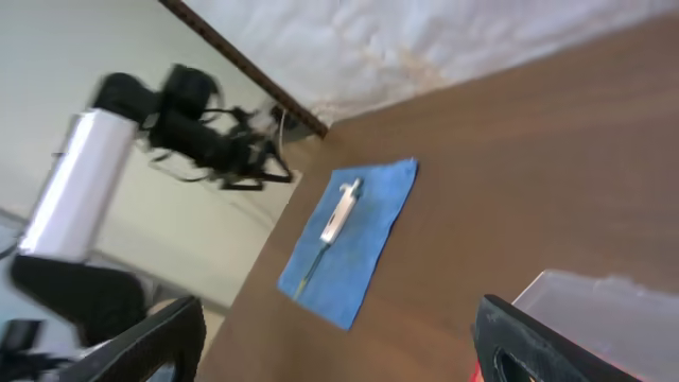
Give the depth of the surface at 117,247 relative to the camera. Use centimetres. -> 147.5 cm, roughly.
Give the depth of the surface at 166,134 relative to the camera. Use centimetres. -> 48.9 cm, roughly.
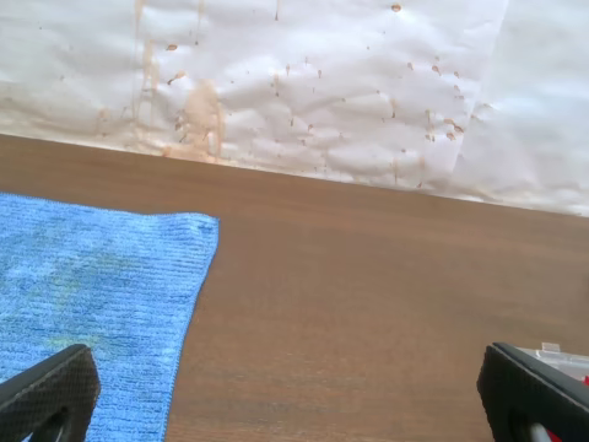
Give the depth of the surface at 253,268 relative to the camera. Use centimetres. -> 40.1 cm, roughly.
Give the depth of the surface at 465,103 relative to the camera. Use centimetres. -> 57.7 cm, roughly.
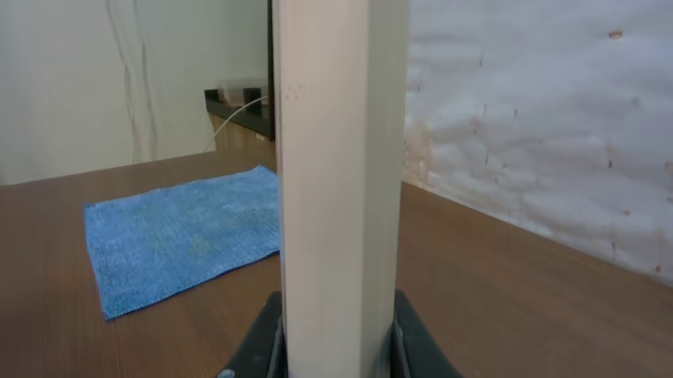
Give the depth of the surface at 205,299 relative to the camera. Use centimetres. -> 34.2 cm, roughly.
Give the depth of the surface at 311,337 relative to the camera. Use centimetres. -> 7.3 cm, roughly.
